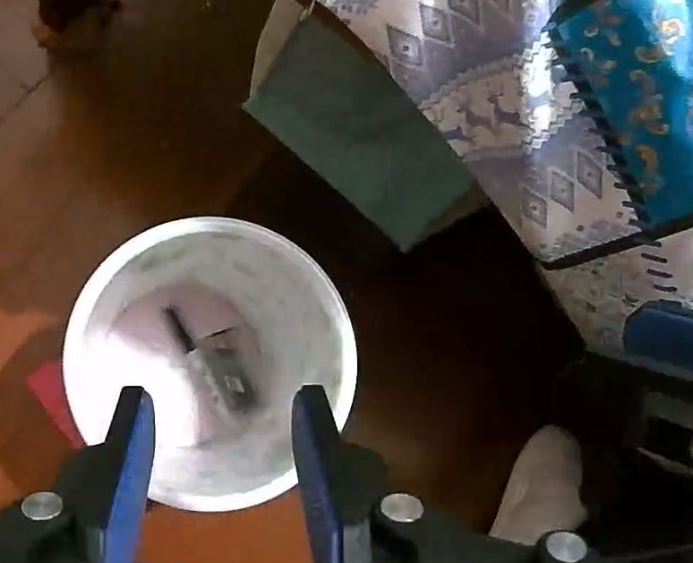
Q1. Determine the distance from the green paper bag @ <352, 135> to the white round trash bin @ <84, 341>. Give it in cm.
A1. approx. 32.9 centimeters

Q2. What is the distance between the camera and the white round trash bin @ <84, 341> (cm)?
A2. approx. 30.8 centimeters

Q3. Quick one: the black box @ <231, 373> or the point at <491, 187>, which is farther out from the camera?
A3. the black box @ <231, 373>

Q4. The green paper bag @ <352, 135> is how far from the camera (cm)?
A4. approx. 52.6 centimeters

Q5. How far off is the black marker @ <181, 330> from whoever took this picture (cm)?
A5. approx. 47.6 centimeters

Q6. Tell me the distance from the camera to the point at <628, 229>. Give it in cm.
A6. approx. 26.0 centimeters

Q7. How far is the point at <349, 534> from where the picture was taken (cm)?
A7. approx. 7.7 centimeters

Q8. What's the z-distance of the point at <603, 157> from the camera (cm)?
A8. approx. 24.8 centimeters

